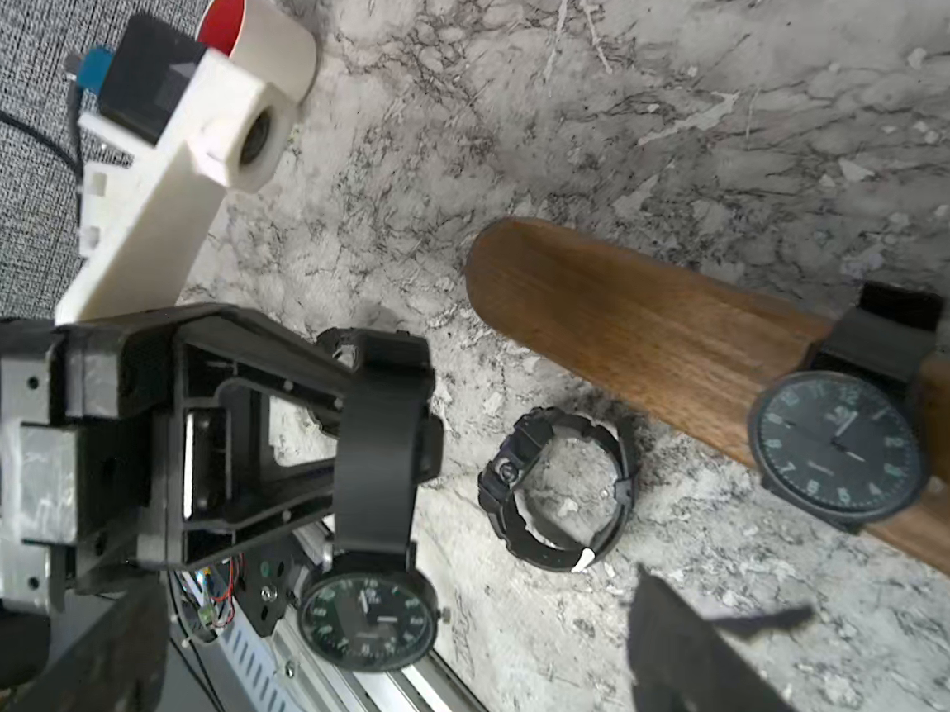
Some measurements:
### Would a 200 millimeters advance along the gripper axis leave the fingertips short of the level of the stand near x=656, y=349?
No.

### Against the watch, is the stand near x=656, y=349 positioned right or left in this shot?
right

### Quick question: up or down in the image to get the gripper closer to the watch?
down

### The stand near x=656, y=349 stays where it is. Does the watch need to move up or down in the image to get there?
up

